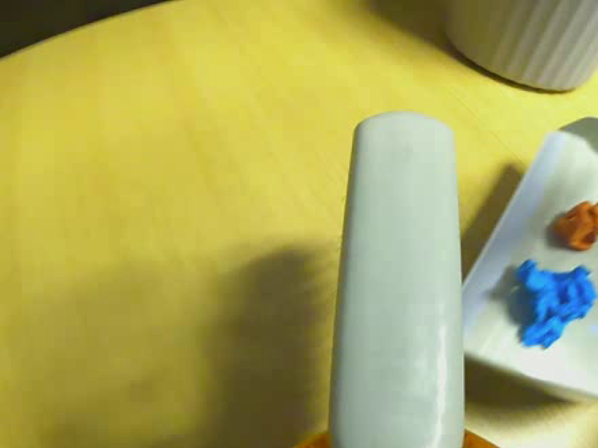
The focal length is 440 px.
The blue scrap located at (552, 300) is how far from the camera?
9.0 inches
Answer this for the image: pixel (420, 177) closer to the camera than the broom located at (398, 310)?
nope
What's the distance between pixel (201, 143) and the broom located at (398, 310)?
11.1 inches
What's the 3D distance the blue scrap located at (552, 300) to pixel (420, 177)?
6.5 inches
Estimate the camera's range to pixel (407, 436).
3.7 inches
